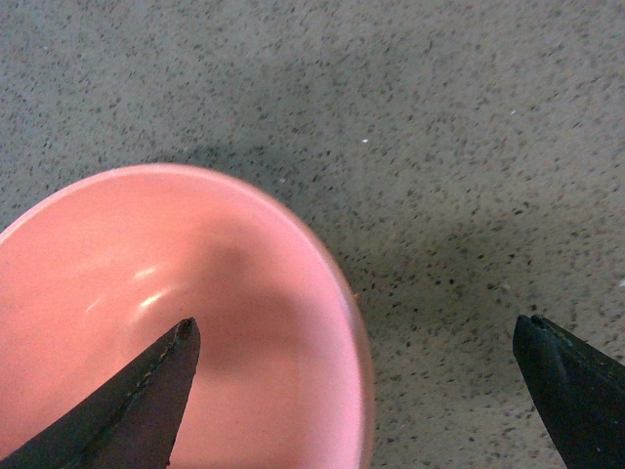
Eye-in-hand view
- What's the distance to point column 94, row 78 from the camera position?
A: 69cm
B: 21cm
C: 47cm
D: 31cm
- B
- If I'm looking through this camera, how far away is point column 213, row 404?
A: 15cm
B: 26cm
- A
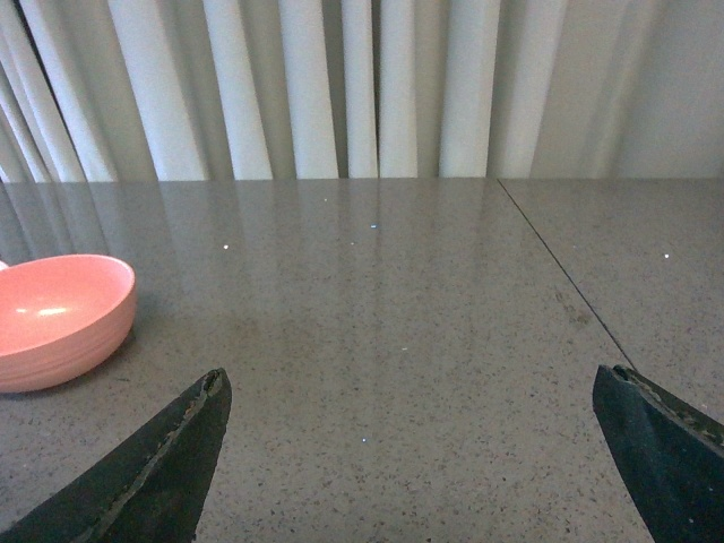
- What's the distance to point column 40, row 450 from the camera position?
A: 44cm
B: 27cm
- B
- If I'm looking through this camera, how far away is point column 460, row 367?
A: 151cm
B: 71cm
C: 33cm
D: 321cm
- C
